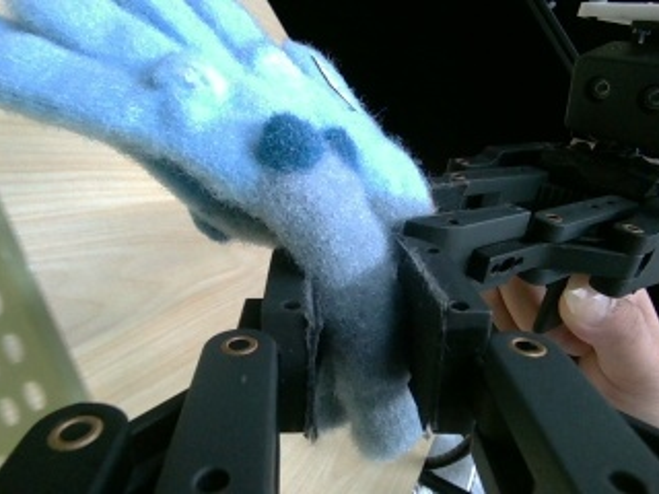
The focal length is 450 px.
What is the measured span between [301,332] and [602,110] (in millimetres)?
157

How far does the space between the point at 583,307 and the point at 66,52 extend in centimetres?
16.9

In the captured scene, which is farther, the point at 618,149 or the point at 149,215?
the point at 149,215

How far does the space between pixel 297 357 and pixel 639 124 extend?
0.156m

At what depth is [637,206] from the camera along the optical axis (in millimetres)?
146

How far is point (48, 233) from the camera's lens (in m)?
0.224

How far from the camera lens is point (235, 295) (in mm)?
311

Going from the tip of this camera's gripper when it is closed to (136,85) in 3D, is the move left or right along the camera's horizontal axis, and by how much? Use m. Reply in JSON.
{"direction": "left", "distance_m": 0.043}

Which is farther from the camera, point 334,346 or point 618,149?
point 618,149

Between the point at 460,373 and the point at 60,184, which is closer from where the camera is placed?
the point at 460,373

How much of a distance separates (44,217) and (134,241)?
0.051 meters

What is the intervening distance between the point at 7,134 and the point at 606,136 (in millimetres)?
282

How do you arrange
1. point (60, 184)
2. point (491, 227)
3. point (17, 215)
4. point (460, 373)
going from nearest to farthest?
point (460, 373)
point (491, 227)
point (17, 215)
point (60, 184)

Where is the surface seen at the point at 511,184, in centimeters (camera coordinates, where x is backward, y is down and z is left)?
(-17.1, -2.4, -6.9)

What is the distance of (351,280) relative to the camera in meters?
0.090

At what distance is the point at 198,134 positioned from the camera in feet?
0.280

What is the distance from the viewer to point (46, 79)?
7.6 centimetres

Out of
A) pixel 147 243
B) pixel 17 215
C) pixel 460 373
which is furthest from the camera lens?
pixel 147 243

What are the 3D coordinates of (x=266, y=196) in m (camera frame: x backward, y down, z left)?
(-0.090, -0.010, 0.013)

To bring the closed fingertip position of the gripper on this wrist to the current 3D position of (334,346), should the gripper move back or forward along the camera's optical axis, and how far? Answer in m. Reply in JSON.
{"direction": "back", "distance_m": 0.024}

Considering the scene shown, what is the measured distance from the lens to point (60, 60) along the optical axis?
0.254 ft

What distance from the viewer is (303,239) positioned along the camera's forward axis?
8.8cm

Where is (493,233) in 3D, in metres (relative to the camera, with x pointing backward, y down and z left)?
(-0.117, -0.003, -0.042)

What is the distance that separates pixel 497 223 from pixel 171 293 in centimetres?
21.0

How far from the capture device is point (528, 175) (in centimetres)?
17.5

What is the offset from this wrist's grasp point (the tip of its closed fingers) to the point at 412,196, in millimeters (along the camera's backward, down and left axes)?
(0, -20, -15)

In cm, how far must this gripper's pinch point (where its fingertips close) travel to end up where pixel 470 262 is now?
3.0
